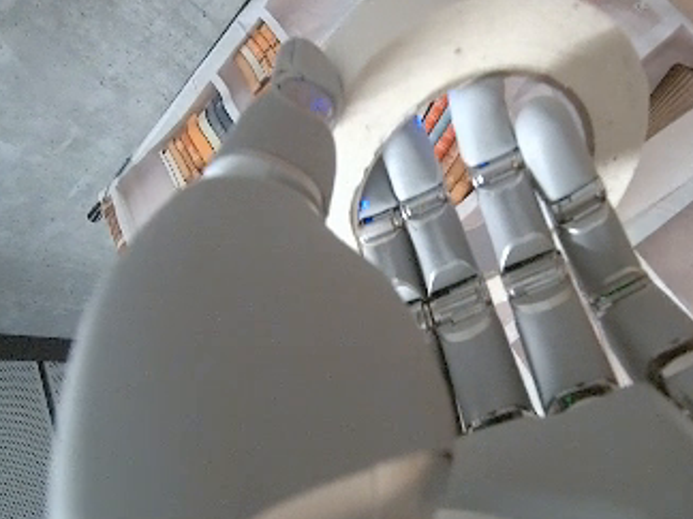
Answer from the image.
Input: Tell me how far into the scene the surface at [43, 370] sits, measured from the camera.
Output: 1523 mm
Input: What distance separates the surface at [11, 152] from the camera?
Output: 1086 mm
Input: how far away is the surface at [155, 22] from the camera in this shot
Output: 1016 mm
